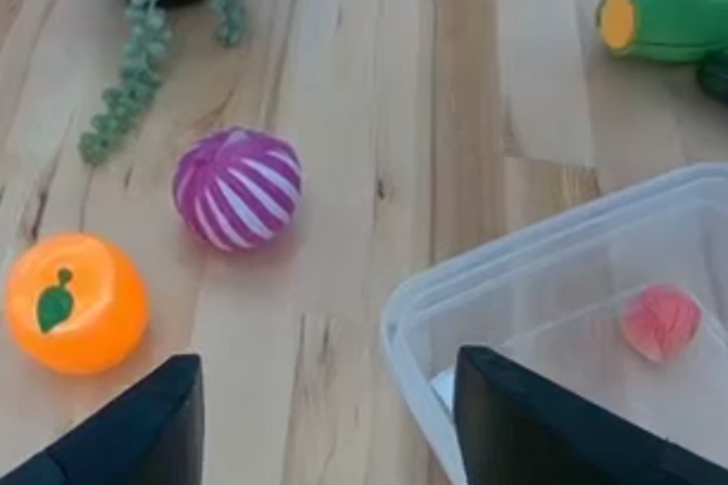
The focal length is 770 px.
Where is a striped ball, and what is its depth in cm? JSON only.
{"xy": [239, 167], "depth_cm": 31.0}
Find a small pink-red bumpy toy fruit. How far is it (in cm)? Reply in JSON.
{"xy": [662, 317], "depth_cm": 30.4}
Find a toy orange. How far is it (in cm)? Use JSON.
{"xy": [74, 293], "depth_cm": 27.8}
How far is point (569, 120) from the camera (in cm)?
38.5
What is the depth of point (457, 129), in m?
0.381
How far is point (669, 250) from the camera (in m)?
0.317
